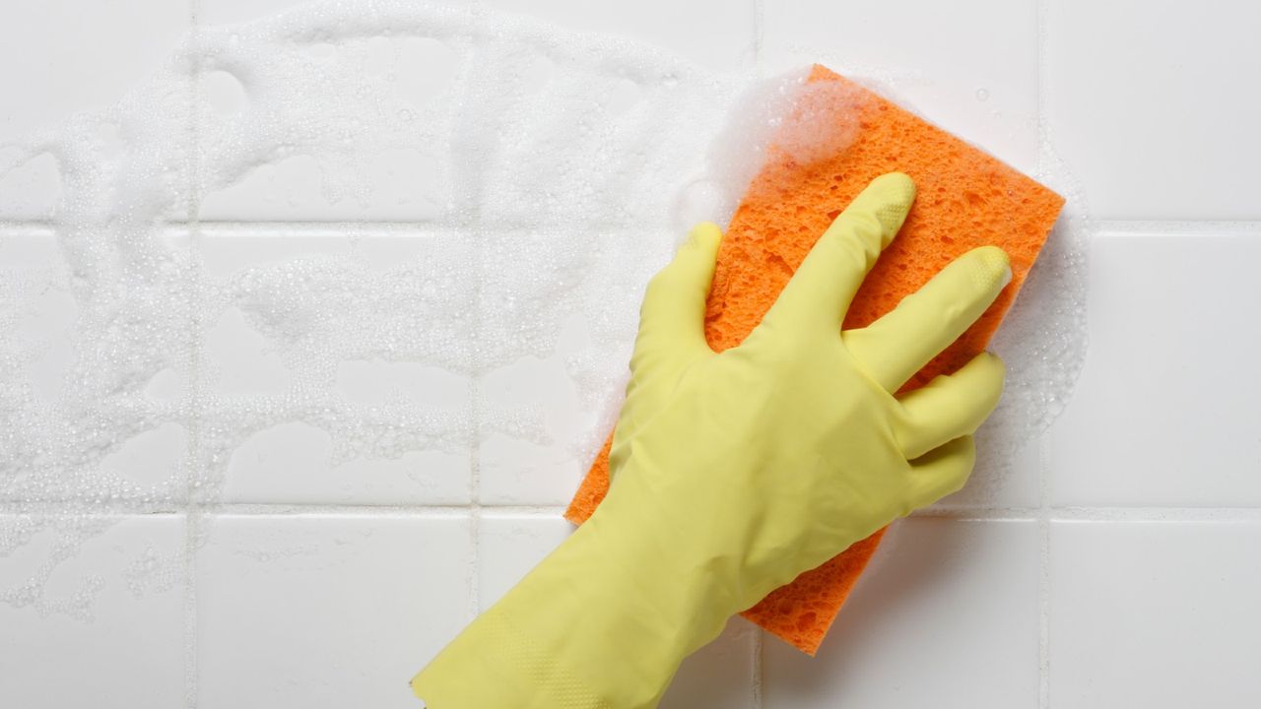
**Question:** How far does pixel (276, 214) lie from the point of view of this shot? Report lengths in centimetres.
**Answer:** 51.0 centimetres

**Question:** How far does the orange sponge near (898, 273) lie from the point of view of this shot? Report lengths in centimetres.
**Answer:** 46.2 centimetres

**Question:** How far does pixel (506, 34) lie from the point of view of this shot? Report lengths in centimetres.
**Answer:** 50.8 centimetres

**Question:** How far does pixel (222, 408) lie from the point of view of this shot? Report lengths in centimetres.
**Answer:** 50.7 centimetres

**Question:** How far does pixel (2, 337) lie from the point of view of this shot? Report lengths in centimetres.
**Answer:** 51.3 centimetres

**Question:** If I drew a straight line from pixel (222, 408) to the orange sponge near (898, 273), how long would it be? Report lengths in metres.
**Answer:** 0.273 metres

